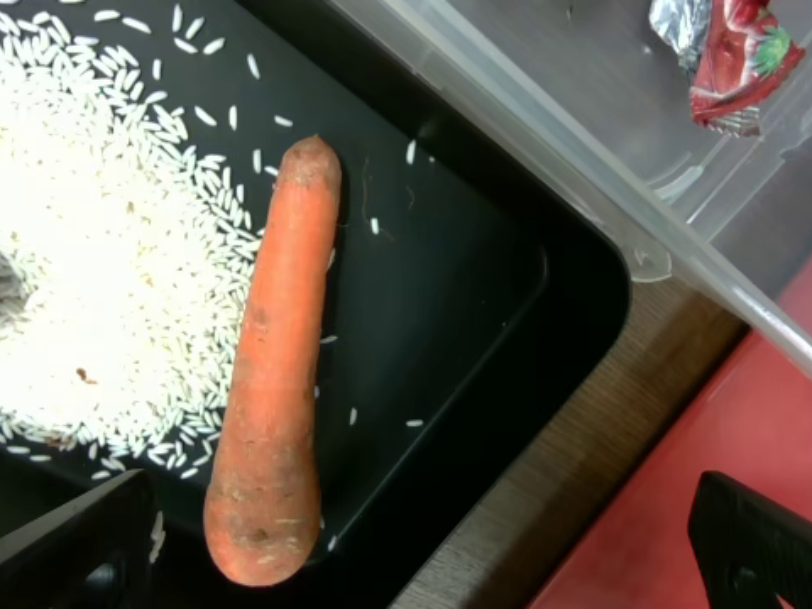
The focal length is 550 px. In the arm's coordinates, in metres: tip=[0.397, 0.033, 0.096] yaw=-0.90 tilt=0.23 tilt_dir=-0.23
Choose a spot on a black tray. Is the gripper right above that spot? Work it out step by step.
Black tray: at (479, 296)
Spot straight below the gripper: (374, 311)
Gap right in the picture: about 0.037 m
Gap up in the picture: about 0.004 m
Picture right, in the arm's axes = (cos(yaw), sin(yaw)) = (cos(-0.90), sin(-0.90)) = (0.622, -0.783)
Picture up, in the arm's axes = (-sin(yaw), cos(yaw)) = (0.783, 0.622)
Move = gap right * picture right + gap up * picture up = 0.037 * (0.622, -0.783) + 0.004 * (0.783, 0.622) = (0.026, -0.026) m
New position = tip + move = (0.397, 0.033) + (0.026, -0.026) = (0.423, 0.007) m
Distance to move = sqrt(0.026^2 + (-0.026)^2) = 0.037 m
Lined up (within 0.02 m)? 0.037 >= 0.02, so no
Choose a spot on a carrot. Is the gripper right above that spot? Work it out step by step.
Carrot: at (261, 516)
Spot straight below the gripper: (374, 311)
Gap right in the picture: about -0.039 m
Gap up in the picture: about -0.055 m
Picture right, in the arm's axes = (cos(yaw), sin(yaw)) = (cos(-0.90), sin(-0.90)) = (0.622, -0.783)
Picture up, in the arm's axes = (-sin(yaw), cos(yaw)) = (0.783, 0.622)
Move = gap right * picture right + gap up * picture up = -0.039 * (0.622, -0.783) + (-0.055) * (0.783, 0.622) = (-0.067, -0.004) m
New position = tip + move = (0.397, 0.033) + (-0.067, -0.004) = (0.330, 0.029) m
Distance to move = sqrt((-0.067)^2 + (-0.004)^2) = 0.067 m
Lined up (within 0.02 m)? 0.067 >= 0.02, so no
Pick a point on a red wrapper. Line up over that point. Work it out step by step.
Red wrapper: at (753, 53)
Spot straight below the gripper: (374, 311)
Gap right in the picture: about 0.108 m
Gap up in the picture: about 0.083 m
Picture right, in the arm's axes = (cos(yaw), sin(yaw)) = (cos(-0.90), sin(-0.90)) = (0.622, -0.783)
Picture up, in the arm's axes = (-sin(yaw), cos(yaw)) = (0.783, 0.622)
Move = gap right * picture right + gap up * picture up = 0.108 * (0.622, -0.783) + 0.083 * (0.783, 0.622) = (0.132, -0.033) m
New position = tip + move = (0.397, 0.033) + (0.132, -0.033) = (0.529, 0.000) m
Distance to move = sqrt(0.132^2 + (-0.033)^2) = 0.136 m
Lined up before moving (within 0.02 m)? 0.136 >= 0.02, so no
